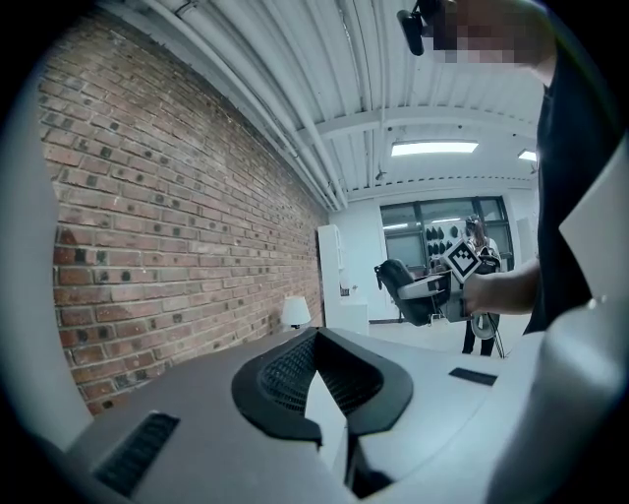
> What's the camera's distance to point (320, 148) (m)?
Its depth is about 1.39 m.
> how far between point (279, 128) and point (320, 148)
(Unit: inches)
Approximately 19 in.
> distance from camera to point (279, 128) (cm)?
I'd say 111 cm.
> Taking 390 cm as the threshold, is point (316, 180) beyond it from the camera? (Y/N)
N
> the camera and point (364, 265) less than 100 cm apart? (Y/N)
N
